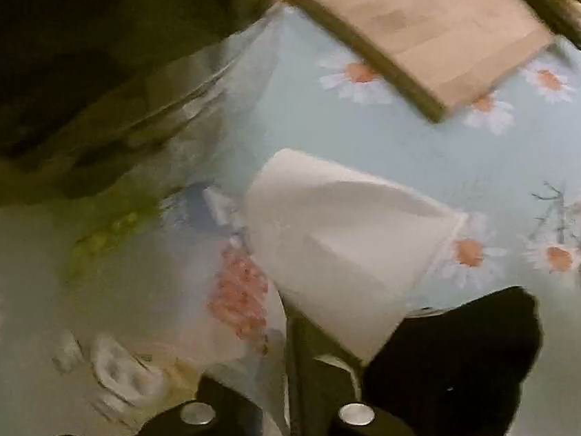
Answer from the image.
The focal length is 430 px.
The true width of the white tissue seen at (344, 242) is 81 millimetres.
